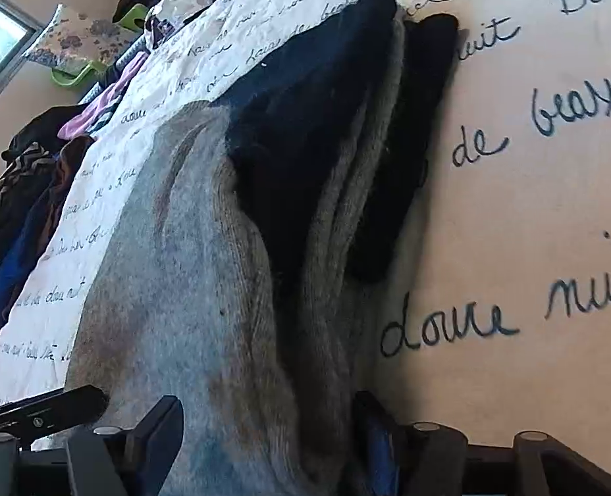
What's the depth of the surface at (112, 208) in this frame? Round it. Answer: The camera is 49 centimetres from the surface at (112, 208).
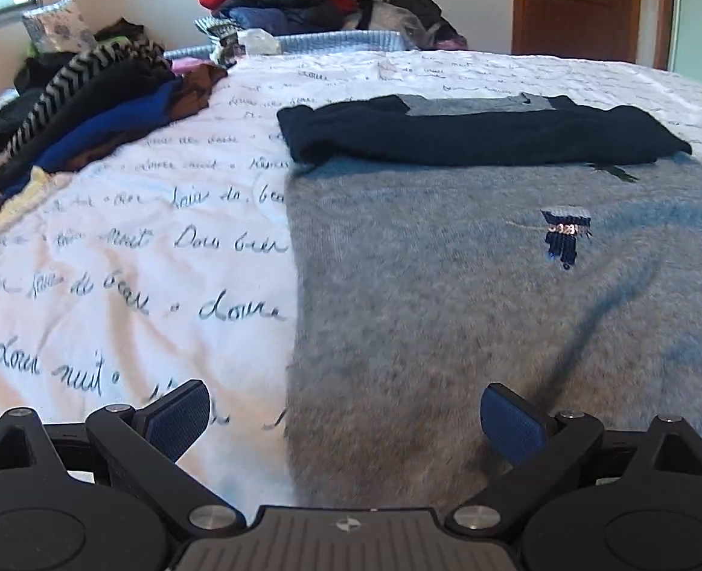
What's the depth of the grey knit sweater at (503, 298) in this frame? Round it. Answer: The camera is 22 centimetres from the grey knit sweater at (503, 298).
